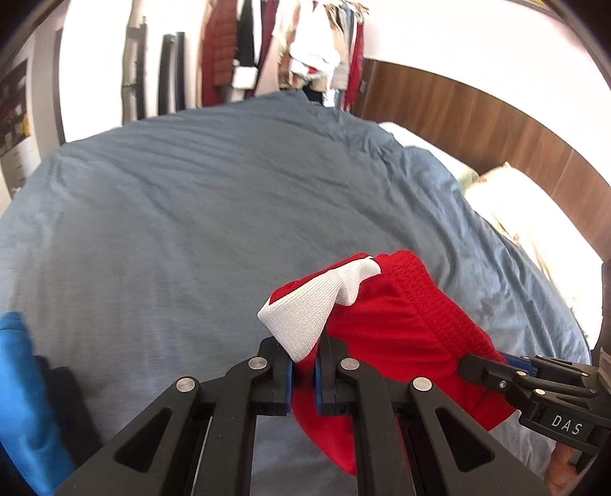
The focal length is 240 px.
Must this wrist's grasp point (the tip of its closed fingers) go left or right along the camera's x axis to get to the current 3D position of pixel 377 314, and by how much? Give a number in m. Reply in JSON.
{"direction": "right", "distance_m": 0.040}

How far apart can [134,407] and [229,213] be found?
0.324 m

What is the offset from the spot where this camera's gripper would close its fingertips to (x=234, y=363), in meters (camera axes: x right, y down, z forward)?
(-0.071, 0.074, 0.090)

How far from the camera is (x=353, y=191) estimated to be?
50.1cm

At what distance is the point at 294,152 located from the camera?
24.11 inches

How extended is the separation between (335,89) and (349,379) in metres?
1.467

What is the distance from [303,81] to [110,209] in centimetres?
124.2

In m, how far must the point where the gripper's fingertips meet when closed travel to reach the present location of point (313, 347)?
0.048

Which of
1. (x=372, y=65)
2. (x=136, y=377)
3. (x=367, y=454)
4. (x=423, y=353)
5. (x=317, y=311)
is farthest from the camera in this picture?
(x=372, y=65)

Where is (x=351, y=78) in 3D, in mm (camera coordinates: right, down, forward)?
(290, -1087, 1085)

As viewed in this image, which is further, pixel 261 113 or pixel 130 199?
pixel 261 113

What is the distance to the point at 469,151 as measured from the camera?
0.758 meters

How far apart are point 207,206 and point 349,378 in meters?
0.389

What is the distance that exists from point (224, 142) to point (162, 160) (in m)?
0.199

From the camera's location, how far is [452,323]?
0.123m

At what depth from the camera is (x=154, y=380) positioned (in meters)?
0.185

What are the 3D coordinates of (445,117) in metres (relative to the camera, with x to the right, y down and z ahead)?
(0.664, -0.664, 0.800)

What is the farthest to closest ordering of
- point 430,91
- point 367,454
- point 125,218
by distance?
1. point 430,91
2. point 125,218
3. point 367,454

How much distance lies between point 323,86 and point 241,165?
0.989m

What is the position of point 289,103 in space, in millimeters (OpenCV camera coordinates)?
(-65, -766, 976)

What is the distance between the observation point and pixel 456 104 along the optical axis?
718 mm

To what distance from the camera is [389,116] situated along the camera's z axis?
1093 mm

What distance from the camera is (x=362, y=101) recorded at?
1231mm

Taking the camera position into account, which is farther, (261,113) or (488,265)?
(261,113)

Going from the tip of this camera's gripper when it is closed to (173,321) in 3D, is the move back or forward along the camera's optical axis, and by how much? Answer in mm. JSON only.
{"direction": "forward", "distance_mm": 104}

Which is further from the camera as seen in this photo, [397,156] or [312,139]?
[312,139]

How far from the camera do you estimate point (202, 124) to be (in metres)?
0.718
